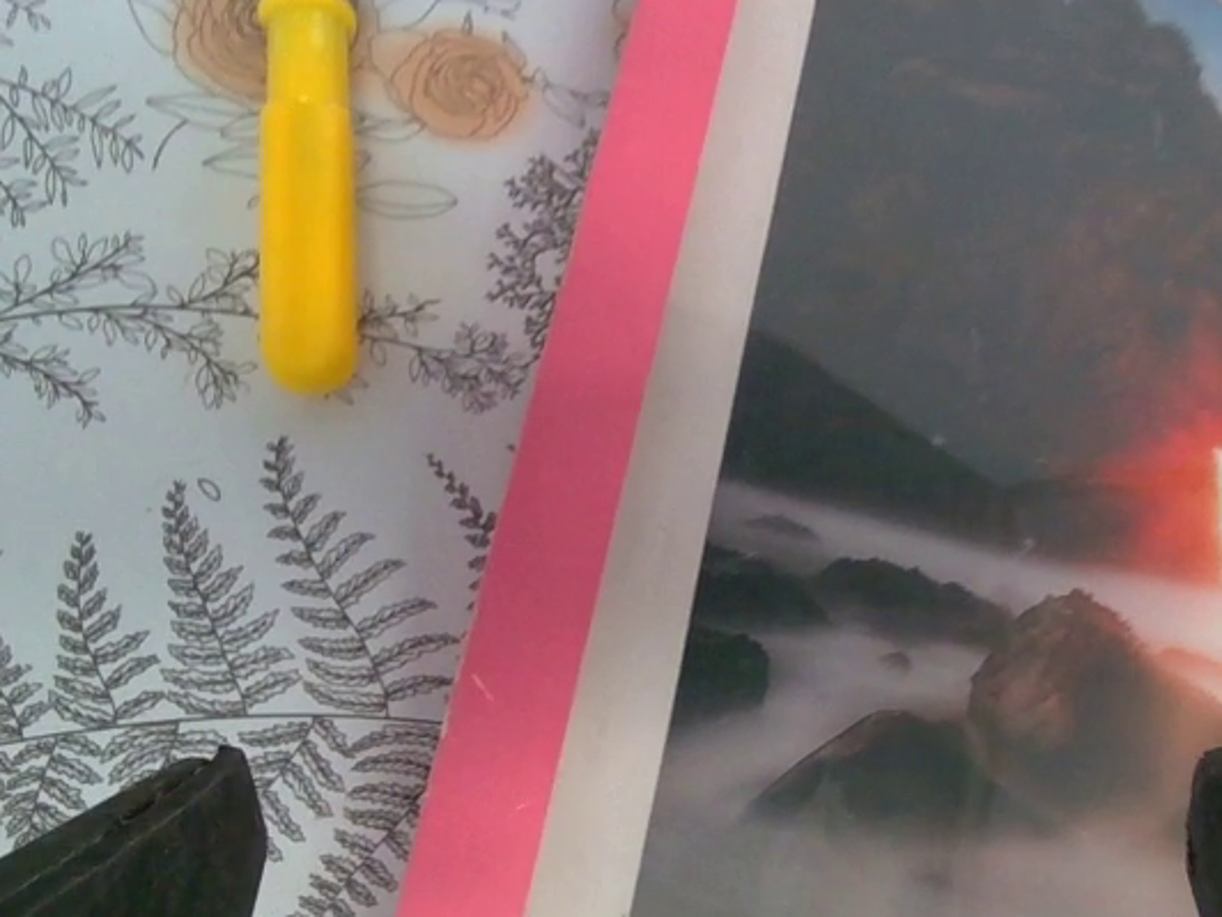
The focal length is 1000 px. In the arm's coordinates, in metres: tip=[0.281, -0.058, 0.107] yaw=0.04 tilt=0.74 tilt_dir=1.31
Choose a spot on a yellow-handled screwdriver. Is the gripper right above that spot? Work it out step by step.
Yellow-handled screwdriver: at (306, 162)
Going straight down, the gripper lands at: (585, 762)
Offset right in the image ≈ -0.058 m
Offset up in the image ≈ 0.108 m
Image right, in the arm's axes = (cos(yaw), sin(yaw)) = (cos(0.04), sin(0.04)) = (0.999, 0.040)
Image up, in the arm's axes = (-sin(yaw), cos(yaw)) = (-0.040, 0.999)
Move = offset right × image right + offset up × image up = -0.058 × (0.999, 0.040) + 0.108 × (-0.040, 0.999) = (-0.062, 0.106) m
Goal = tip + move = (0.281, -0.058) + (-0.062, 0.106) = (0.219, 0.048) m
Distance to move = √((-0.062)² + 0.106²) = 0.123 m
Lined up (within 0.02 m)? 0.123 ≥ 0.02, so no
